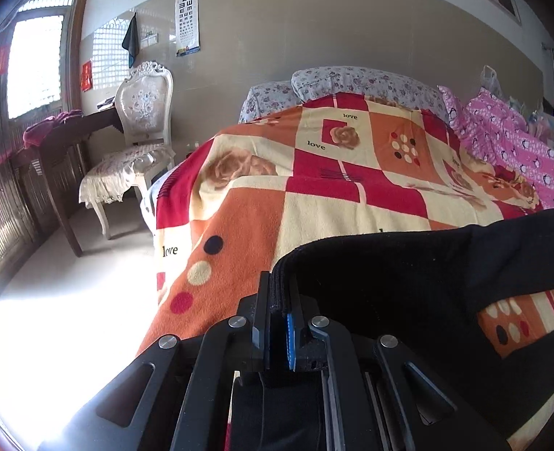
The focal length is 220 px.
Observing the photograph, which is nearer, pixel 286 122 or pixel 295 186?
pixel 295 186

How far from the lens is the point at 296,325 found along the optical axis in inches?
3.08

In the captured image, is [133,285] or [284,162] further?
[133,285]

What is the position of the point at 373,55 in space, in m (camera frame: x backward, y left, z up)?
(-0.933, -0.569, 0.994)

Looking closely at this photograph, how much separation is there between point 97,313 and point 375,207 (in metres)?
1.178

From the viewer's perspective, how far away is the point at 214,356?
61 millimetres

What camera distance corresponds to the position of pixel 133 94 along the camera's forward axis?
102.6 centimetres

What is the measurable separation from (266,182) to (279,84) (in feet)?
2.659

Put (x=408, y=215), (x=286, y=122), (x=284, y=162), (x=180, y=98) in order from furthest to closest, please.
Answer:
1. (x=180, y=98)
2. (x=286, y=122)
3. (x=284, y=162)
4. (x=408, y=215)

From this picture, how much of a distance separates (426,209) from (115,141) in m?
2.041

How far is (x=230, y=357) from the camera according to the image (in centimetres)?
6.5

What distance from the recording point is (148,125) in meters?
1.144

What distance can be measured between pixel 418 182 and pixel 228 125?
1170 millimetres

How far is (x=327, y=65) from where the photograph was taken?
3.369ft

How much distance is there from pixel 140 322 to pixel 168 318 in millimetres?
767

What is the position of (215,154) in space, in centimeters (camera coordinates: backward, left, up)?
(-57.5, 16.9, 19.4)

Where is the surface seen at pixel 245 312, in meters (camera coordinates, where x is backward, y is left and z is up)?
(-0.094, 0.014, -0.039)

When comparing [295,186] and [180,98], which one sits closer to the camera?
[295,186]

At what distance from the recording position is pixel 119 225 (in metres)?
1.266

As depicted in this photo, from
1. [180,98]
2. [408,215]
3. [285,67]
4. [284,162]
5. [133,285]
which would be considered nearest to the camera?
[408,215]

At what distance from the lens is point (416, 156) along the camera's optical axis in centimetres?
65.7

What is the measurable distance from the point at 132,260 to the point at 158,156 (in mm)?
586

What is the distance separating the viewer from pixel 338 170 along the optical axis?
1.847ft
